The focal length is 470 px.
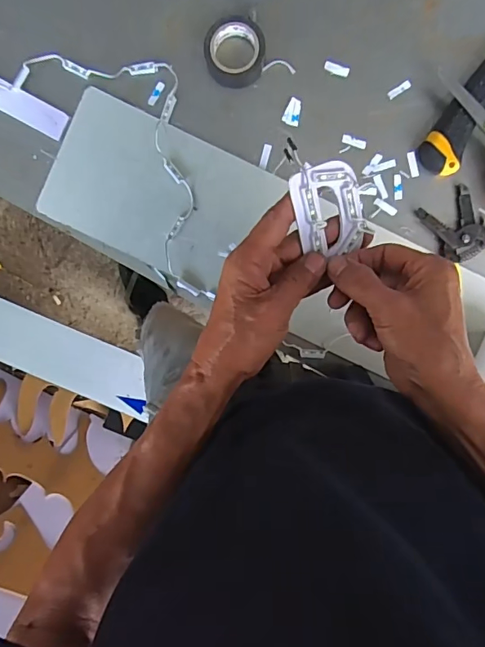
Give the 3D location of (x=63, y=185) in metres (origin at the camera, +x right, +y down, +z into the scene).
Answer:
(-0.187, -0.144, 0.494)

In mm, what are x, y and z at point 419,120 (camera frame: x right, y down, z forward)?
(181, -208, 484)

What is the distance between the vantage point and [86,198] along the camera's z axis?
19.52 inches

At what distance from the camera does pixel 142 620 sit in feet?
0.825

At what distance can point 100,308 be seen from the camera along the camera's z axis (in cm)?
127.8

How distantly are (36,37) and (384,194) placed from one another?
39.3cm

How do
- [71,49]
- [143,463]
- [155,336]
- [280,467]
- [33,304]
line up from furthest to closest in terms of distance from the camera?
[33,304], [155,336], [71,49], [143,463], [280,467]

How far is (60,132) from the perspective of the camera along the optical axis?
49.0 centimetres

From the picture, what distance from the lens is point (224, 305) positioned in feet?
1.131

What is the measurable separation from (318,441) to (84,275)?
1081 millimetres

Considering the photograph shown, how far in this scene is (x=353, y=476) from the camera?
28.6 cm

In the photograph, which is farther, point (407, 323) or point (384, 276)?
point (384, 276)

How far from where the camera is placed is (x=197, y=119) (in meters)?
0.486

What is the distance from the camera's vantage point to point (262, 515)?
10.96 inches

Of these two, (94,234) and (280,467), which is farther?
(94,234)

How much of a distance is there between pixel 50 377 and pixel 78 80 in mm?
909

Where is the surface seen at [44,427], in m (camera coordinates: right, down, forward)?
(-0.491, 0.258, 1.172)

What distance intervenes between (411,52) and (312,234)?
262mm

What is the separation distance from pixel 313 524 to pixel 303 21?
0.475 meters

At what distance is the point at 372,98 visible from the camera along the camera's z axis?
1.578ft

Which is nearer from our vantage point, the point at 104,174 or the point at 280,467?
the point at 280,467

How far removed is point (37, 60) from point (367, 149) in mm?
349

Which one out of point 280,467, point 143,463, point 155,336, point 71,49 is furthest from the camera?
point 155,336
